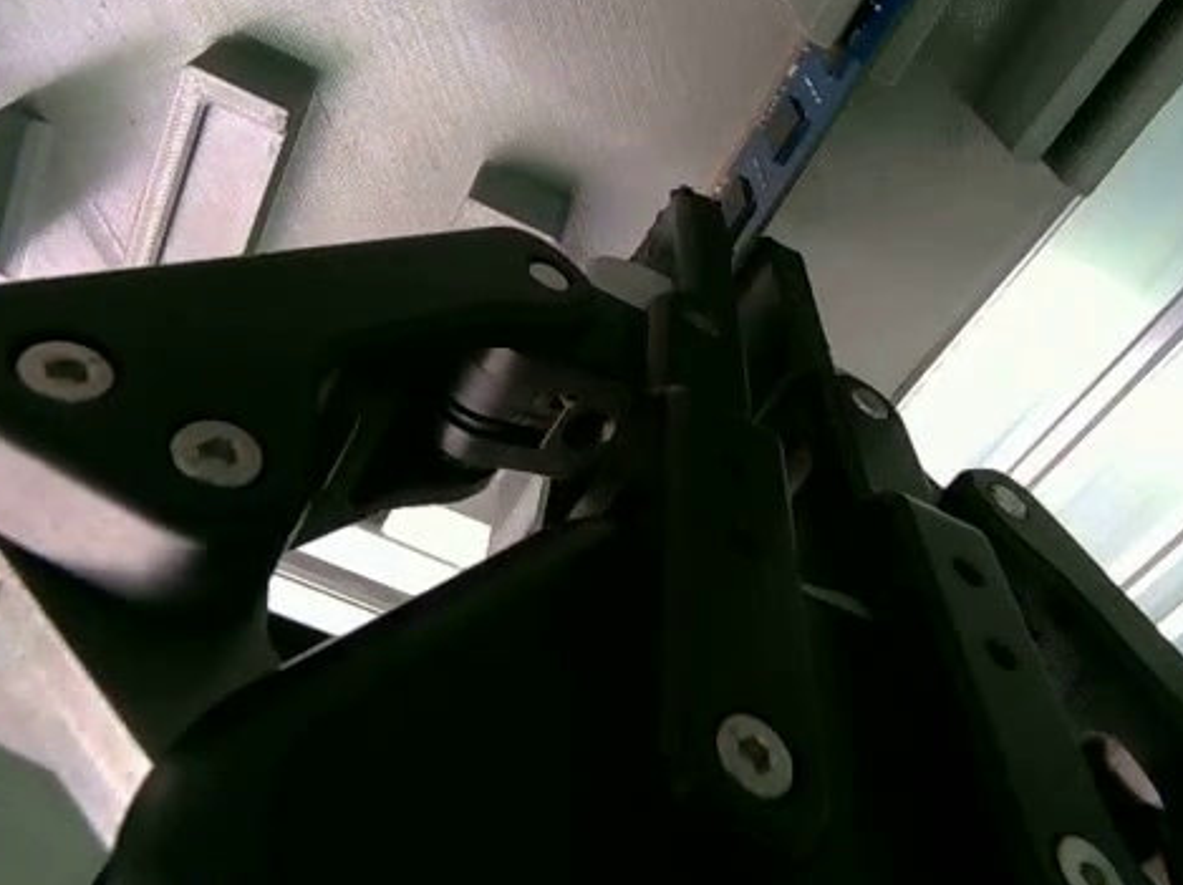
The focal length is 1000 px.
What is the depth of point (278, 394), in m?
0.082
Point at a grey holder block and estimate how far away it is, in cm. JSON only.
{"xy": [1141, 8], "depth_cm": 13.5}
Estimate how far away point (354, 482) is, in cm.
10.6
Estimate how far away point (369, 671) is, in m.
0.068
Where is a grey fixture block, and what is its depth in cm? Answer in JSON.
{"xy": [243, 94], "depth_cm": 15.4}
